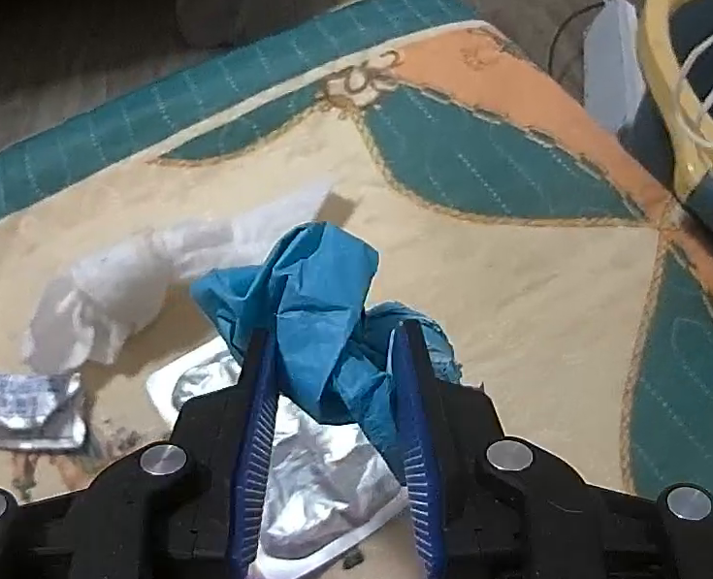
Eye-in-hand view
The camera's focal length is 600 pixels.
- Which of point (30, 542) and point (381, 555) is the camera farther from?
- Point (381, 555).
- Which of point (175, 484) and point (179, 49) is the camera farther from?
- Point (179, 49).
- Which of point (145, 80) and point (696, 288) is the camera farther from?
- Point (145, 80).
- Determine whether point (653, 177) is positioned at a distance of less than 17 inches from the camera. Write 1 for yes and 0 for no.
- 1
